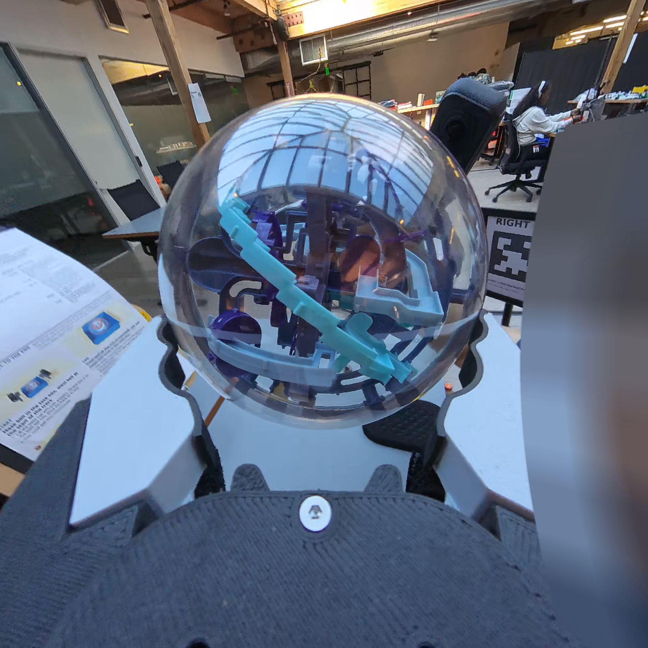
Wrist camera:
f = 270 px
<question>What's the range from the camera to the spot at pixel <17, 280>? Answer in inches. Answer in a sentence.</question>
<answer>The distance between the lens and the spot at pixel <17, 280> is 18.0 inches.</answer>
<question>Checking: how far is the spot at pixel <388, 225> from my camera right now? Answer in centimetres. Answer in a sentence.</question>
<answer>The depth of the spot at pixel <388, 225> is 10.1 centimetres.</answer>
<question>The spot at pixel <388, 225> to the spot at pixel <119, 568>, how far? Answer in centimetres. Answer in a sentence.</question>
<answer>Between the spot at pixel <388, 225> and the spot at pixel <119, 568>, the distance is 11.1 centimetres.</answer>
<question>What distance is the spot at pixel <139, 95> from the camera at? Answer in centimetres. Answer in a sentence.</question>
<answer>Relative to the camera, the spot at pixel <139, 95> sits at a depth of 458.4 centimetres.</answer>
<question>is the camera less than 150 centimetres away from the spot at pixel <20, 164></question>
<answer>No</answer>
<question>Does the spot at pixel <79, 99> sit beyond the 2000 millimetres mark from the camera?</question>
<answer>Yes</answer>
